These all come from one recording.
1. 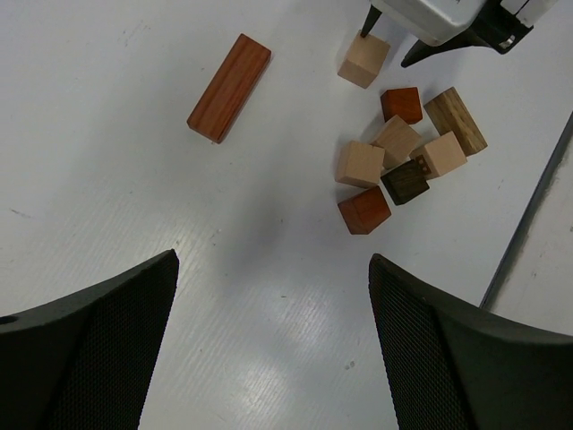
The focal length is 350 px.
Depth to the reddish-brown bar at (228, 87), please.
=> 28.5 centimeters.
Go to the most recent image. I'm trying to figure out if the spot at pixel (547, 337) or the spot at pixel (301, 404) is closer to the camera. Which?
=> The spot at pixel (547, 337).
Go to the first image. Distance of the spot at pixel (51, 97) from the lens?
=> 28.1 centimeters.
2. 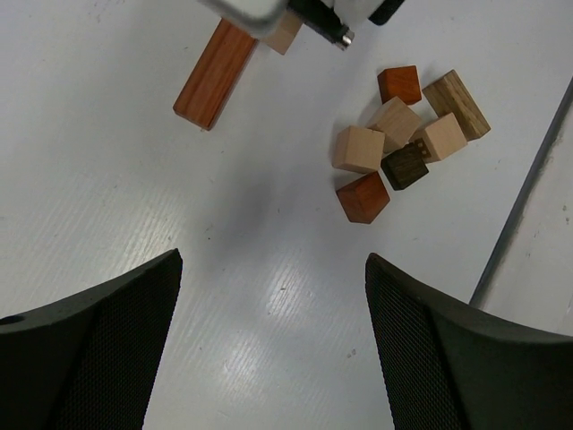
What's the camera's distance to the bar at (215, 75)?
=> 26.1 centimeters.
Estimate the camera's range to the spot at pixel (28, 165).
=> 25.2 centimeters.
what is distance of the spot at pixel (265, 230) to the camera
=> 28.4 centimeters.
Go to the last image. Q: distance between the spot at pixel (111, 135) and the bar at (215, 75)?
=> 9.0 centimeters.
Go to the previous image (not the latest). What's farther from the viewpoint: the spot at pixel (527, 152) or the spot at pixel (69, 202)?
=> The spot at pixel (527, 152).
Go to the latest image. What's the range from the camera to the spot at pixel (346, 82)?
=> 29.5 centimeters.
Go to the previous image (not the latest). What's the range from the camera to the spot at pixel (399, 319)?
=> 10.8 centimeters.
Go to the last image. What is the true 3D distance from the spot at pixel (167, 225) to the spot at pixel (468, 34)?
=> 31.4 centimeters.
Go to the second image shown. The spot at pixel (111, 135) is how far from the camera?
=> 26.2 centimeters.
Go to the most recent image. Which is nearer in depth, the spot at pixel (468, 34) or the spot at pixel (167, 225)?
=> The spot at pixel (167, 225).
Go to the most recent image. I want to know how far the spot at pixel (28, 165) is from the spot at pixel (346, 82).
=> 25.4 centimeters.
